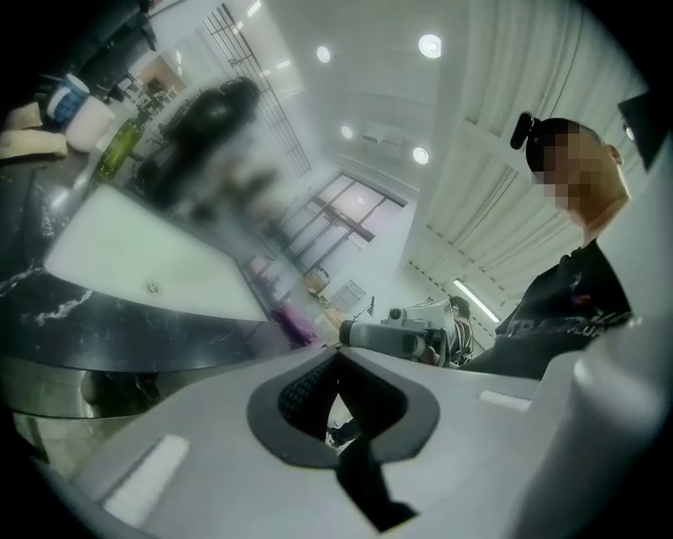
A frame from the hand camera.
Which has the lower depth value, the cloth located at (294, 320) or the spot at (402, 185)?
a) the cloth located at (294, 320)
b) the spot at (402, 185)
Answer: a)
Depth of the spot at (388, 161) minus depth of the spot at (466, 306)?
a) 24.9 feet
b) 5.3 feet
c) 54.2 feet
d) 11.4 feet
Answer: d)
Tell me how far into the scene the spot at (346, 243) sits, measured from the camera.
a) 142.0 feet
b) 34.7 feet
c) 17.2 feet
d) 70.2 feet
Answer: c)
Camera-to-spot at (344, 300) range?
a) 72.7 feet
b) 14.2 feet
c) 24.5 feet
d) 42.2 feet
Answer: b)
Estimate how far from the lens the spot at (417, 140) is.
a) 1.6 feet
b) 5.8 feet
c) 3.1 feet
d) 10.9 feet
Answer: d)
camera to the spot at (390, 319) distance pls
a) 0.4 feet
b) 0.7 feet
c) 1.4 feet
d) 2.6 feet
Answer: b)
